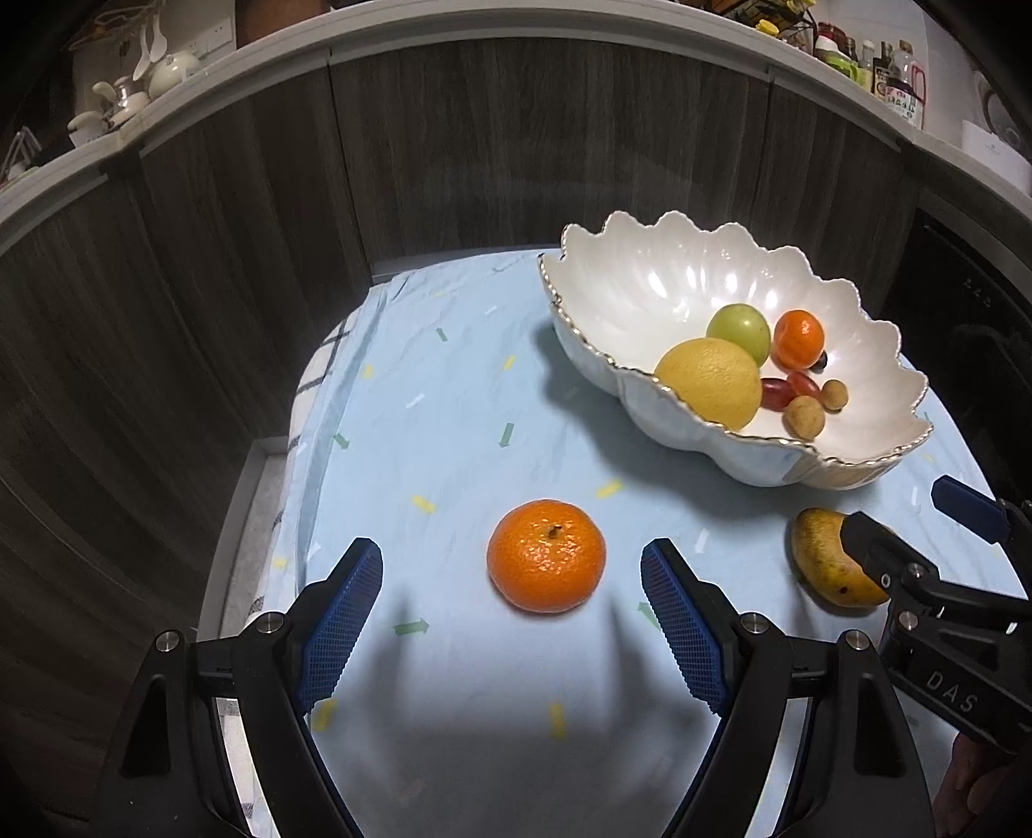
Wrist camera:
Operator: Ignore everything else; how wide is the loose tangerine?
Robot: Approx. 4.6 cm.
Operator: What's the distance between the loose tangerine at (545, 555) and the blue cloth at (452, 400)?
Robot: Approx. 12.7 cm.
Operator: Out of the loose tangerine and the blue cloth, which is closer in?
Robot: The loose tangerine.
